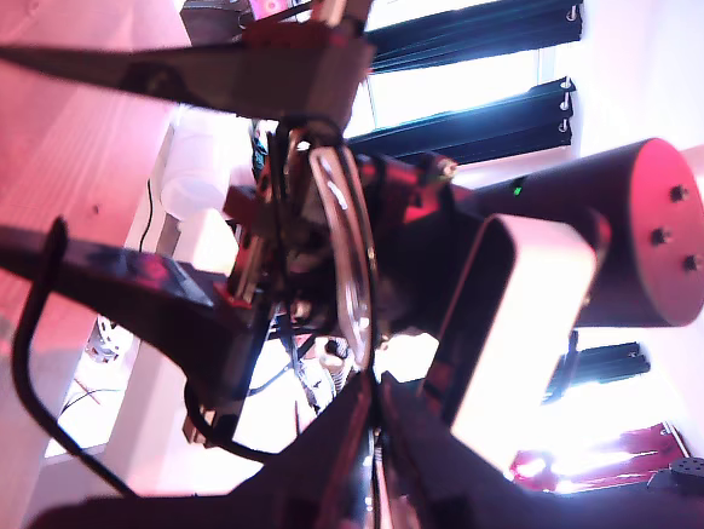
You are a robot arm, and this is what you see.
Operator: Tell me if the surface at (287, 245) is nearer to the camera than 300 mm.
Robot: yes
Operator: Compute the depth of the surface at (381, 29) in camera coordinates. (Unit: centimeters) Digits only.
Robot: 378.6
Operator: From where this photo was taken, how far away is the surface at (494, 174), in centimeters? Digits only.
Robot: 435.0
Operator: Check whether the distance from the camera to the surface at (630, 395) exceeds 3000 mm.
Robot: yes
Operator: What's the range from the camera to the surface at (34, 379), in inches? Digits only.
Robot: 10.1
